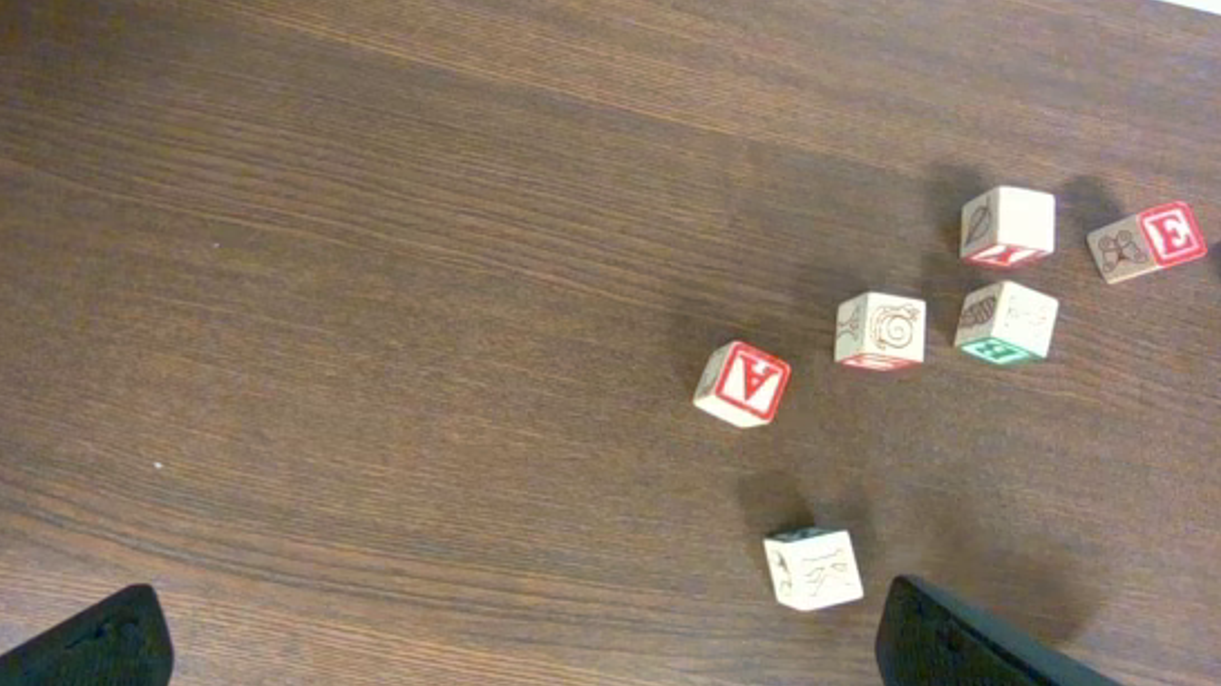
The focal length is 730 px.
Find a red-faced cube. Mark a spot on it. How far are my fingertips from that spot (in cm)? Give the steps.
Where the fingertips would meet: at (522, 623), depth ≈ 9.5 cm
Red-faced cube: at (743, 378), depth ≈ 33.5 cm
Ahead = object depth - fingertip depth = 33.5 - 9.5 = 24.0 cm
Right of the fingertips ≈ 10.0 cm
Down from the fingertips ≈ -2.8 cm
Distance = √(ahead² + right² + down²) = √(24.0² + 10.0² + (-2.8)²) = 26.2 cm
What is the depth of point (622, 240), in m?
0.38
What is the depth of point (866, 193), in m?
0.39
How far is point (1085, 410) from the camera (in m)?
0.38
